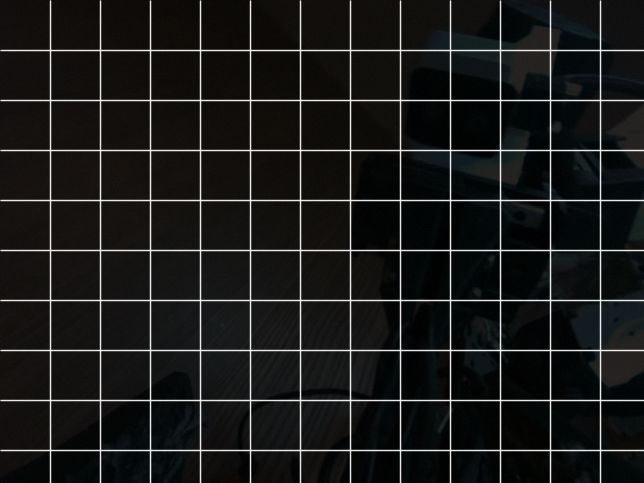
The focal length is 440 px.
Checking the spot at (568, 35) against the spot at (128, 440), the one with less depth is the spot at (128, 440).
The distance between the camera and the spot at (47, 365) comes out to 28 centimetres.
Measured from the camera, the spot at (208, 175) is 48 centimetres away.
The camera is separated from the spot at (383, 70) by 87 centimetres.
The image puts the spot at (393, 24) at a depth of 83 centimetres.
